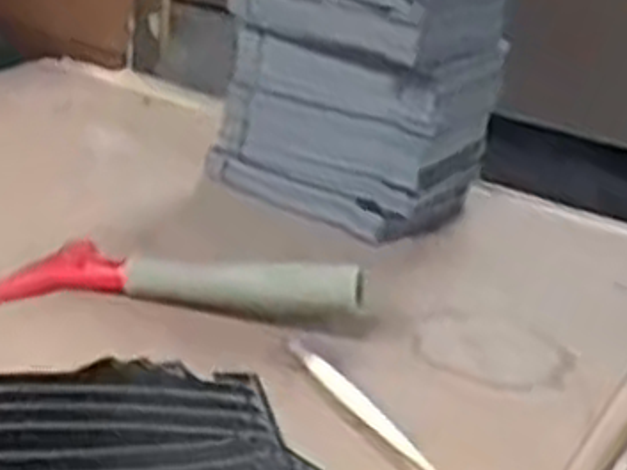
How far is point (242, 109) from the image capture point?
89.1cm

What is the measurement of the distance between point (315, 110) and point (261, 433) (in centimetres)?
34.9

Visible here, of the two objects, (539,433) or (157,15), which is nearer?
(539,433)

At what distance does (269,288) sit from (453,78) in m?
0.226

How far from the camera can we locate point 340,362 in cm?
65.7

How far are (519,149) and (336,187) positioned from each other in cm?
100.1

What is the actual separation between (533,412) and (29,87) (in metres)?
0.590

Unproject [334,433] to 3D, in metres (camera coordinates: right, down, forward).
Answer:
(0.011, 0.099, 0.603)

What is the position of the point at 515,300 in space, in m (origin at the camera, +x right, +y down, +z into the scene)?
(0.127, 0.041, 0.758)

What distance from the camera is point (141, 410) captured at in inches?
22.48

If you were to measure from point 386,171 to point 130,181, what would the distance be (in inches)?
8.08

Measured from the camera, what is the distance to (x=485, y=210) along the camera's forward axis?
0.947 m

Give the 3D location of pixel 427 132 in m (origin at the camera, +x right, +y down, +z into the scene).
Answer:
(0.079, -0.071, 0.834)

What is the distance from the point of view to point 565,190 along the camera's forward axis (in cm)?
183.8

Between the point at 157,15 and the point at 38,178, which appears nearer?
the point at 38,178

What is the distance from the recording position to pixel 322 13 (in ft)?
2.710

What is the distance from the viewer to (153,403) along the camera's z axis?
577 millimetres

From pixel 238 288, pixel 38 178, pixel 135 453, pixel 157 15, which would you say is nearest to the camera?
pixel 135 453

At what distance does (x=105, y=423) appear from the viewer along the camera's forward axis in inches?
22.01

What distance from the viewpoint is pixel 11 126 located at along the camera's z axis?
97.7 centimetres

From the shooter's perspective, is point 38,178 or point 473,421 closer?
point 473,421

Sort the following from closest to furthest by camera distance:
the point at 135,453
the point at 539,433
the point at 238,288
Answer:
the point at 135,453 < the point at 539,433 < the point at 238,288

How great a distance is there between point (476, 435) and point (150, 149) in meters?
0.430
